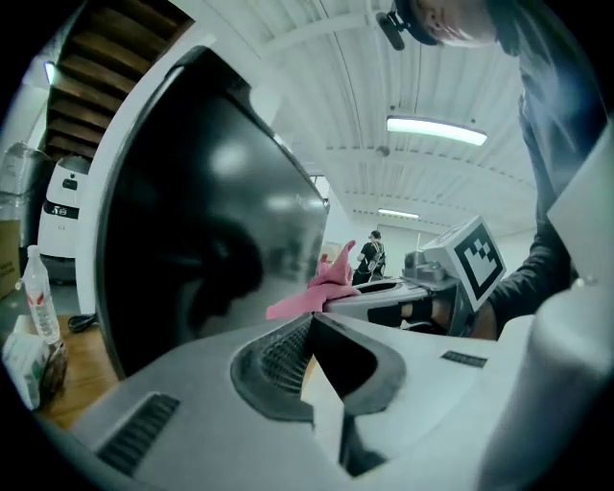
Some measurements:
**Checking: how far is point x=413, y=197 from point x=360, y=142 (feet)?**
7.4 feet

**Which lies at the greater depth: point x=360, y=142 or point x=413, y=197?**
Point x=413, y=197, it's more distant.

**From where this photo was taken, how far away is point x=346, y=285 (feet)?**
Roughly 0.5 feet from the viewpoint.

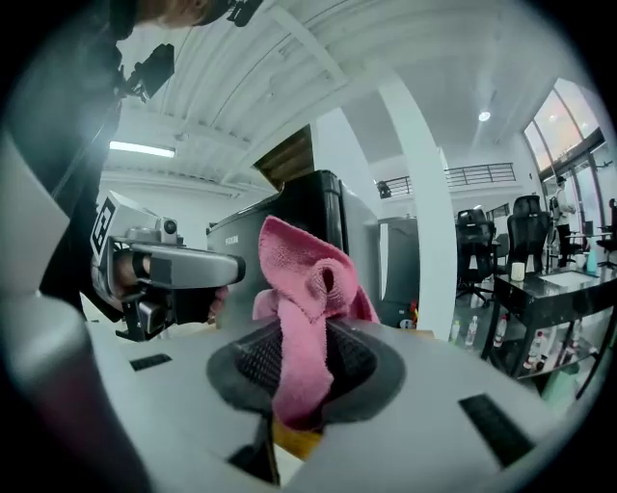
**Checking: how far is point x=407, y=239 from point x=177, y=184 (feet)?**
12.4 feet

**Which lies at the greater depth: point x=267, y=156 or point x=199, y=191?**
Point x=199, y=191, it's more distant.

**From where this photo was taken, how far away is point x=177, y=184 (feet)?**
Roughly 7.2 feet from the viewpoint.

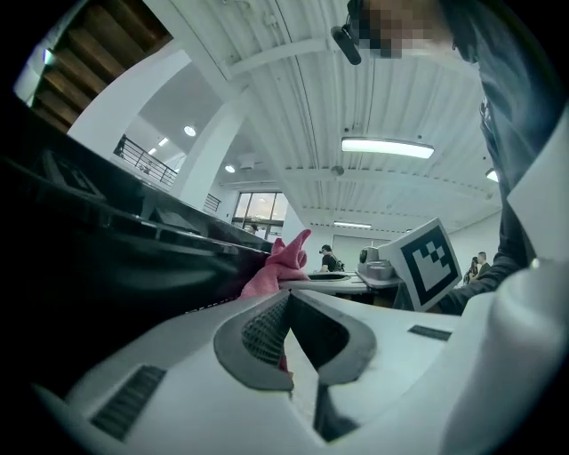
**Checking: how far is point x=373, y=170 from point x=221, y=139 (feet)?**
7.9 feet

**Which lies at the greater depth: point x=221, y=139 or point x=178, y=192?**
Point x=221, y=139, it's more distant.

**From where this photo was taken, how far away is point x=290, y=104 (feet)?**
Roughly 4.3 feet from the viewpoint.

